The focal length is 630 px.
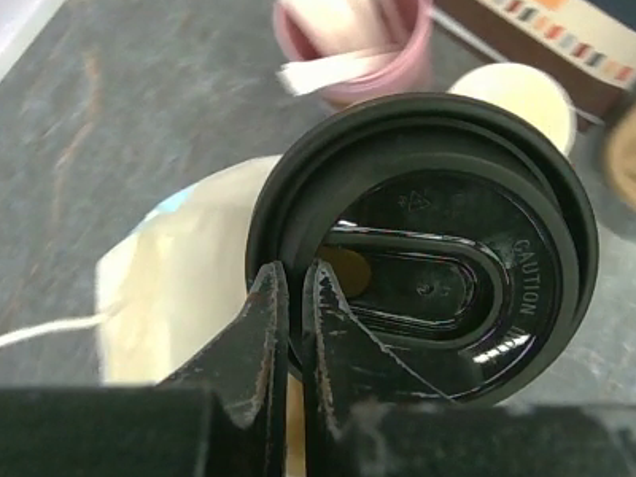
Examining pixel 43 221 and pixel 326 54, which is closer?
pixel 326 54

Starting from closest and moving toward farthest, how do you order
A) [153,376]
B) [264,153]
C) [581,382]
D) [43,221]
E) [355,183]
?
[355,183], [153,376], [581,382], [264,153], [43,221]

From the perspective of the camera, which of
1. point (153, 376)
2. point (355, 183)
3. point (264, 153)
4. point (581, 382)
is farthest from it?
point (264, 153)

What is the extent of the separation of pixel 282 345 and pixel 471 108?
0.256 feet

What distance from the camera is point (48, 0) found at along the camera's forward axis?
0.64m

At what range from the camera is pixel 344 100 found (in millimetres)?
466

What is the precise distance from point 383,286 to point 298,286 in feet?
0.13

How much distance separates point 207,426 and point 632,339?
55.0 cm

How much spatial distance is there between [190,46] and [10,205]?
24.7 centimetres

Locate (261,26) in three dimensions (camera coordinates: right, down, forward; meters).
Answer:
(-0.055, -0.206, 0.589)

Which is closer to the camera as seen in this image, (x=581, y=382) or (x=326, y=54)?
(x=326, y=54)

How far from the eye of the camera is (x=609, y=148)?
1.538ft

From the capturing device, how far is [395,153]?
0.14 m

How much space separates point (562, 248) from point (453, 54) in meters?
0.45

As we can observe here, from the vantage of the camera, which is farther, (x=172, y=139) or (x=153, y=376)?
(x=172, y=139)

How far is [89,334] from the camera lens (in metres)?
0.61

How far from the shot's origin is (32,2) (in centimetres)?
63.3

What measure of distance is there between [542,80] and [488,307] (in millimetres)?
318

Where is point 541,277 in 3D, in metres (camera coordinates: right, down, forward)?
(0.054, 0.009, 0.152)

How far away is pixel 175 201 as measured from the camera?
31.6 cm

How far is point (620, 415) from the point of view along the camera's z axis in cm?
3.4

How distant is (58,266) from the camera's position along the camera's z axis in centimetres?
61.7

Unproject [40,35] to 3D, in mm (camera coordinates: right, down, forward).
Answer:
(-293, -214, 635)
